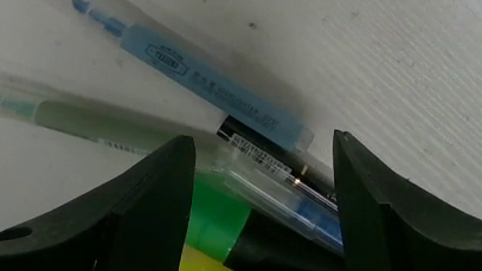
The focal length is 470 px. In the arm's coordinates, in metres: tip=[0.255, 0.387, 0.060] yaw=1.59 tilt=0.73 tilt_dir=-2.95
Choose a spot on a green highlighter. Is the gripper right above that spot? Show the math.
Green highlighter: at (227, 232)
Going straight down, the gripper lands at: (277, 122)
Offset right in the image ≈ -0.019 m
Offset up in the image ≈ -0.042 m
Image right, in the arm's axes = (cos(yaw), sin(yaw)) = (cos(1.59), sin(1.59)) = (-0.019, 1.000)
Image up, in the arm's axes = (-sin(yaw), cos(yaw)) = (-1.000, -0.019)
Move = offset right × image right + offset up × image up = -0.019 × (-0.019, 1.000) + (-0.042) × (-1.000, -0.019) = (0.042, -0.018) m
Target = tip + move = (0.255, 0.387) + (0.042, -0.018) = (0.297, 0.369) m
Length of the move = √(0.042² + (-0.018)²) = 0.046 m
Lined up (within 0.02 m)? 0.046 ≥ 0.02, so no
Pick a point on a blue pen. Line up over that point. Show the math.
Blue pen: at (152, 46)
Going straight down, the gripper lands at: (277, 122)
Offset right in the image ≈ -0.047 m
Offset up in the image ≈ 0.029 m
Image right, in the arm's axes = (cos(yaw), sin(yaw)) = (cos(1.59), sin(1.59)) = (-0.019, 1.000)
Image up, in the arm's axes = (-sin(yaw), cos(yaw)) = (-1.000, -0.019)
Move = offset right × image right + offset up × image up = -0.047 × (-0.019, 1.000) + 0.029 × (-1.000, -0.019) = (-0.028, -0.048) m
Target = tip + move = (0.255, 0.387) + (-0.028, -0.048) = (0.227, 0.339) m
Length of the move = √((-0.028)² + (-0.048)²) = 0.056 m
Lined up already (within 0.02 m)? 0.056 ≥ 0.02, so no
